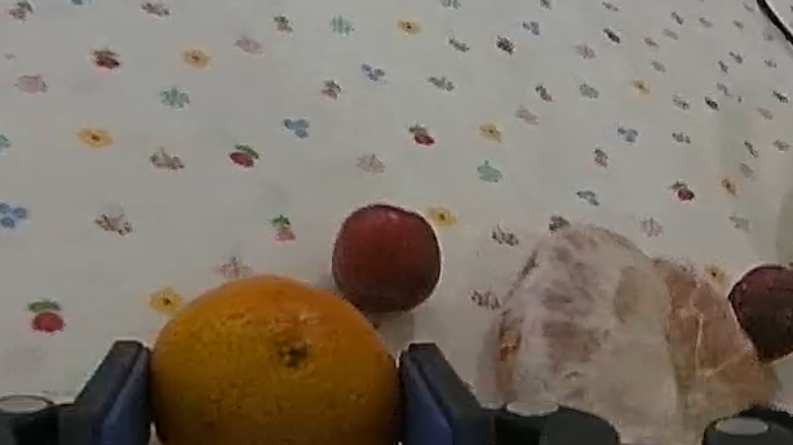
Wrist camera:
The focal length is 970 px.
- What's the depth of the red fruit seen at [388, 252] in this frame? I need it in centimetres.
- I'd estimate 19.9 centimetres.
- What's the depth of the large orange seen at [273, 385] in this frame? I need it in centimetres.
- I'd estimate 13.0 centimetres.
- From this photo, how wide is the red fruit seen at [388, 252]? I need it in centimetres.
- Somewhere near 2.3 centimetres.
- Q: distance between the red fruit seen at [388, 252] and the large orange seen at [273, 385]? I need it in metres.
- Roughly 0.074 metres in a straight line.
